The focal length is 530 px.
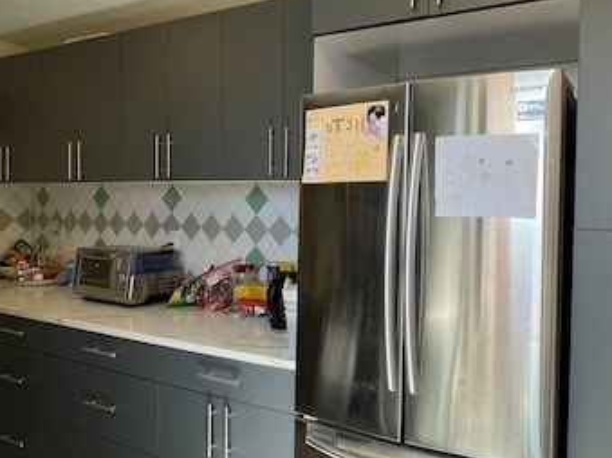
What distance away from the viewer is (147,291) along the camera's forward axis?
2.90m

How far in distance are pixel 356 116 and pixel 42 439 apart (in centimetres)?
221

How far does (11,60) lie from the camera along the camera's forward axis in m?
3.44

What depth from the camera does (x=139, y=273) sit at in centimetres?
288

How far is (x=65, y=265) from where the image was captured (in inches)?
144

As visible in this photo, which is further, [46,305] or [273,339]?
[46,305]

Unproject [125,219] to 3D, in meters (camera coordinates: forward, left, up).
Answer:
(3.42, 1.04, 0.07)

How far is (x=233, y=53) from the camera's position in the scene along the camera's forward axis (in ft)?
7.93

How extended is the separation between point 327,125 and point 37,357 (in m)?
1.94

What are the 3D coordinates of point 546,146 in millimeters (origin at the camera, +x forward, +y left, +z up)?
(1182, -578, 199)

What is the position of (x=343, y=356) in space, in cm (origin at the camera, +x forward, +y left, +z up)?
(155, -12, -37)

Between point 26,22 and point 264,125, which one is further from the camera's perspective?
point 26,22

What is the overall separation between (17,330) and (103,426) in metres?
0.72

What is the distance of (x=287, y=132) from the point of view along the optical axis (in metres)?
2.25

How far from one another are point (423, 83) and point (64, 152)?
2.41 meters

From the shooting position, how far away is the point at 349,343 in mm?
1533

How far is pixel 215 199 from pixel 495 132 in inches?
77.2

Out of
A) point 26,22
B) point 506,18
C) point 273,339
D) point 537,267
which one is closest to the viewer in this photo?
point 537,267

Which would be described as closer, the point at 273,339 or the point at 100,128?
the point at 273,339

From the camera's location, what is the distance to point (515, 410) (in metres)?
1.24

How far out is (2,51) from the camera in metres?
3.76

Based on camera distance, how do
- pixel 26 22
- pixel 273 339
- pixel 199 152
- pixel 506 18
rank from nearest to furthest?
pixel 506 18, pixel 273 339, pixel 199 152, pixel 26 22

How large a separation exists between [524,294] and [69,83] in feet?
9.10
